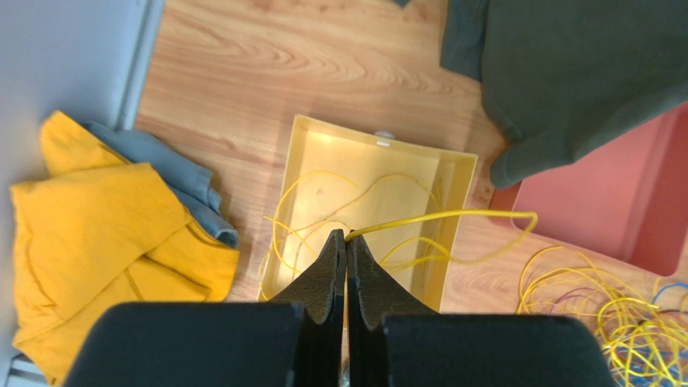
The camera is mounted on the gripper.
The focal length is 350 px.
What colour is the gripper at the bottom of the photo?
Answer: Black
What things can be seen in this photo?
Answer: Trays, cloths, cables and a gripper
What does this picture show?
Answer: A black gripper holds a yellow cord over a pale yellow tray on a wood-grain surface, with folded cloths, a reddish tray and a tangle of cords around it.
Measure how far the yellow tray at 380,144 and the spot at 567,40 are from each other. Answer in millimeters. Digits only.
Answer: 184
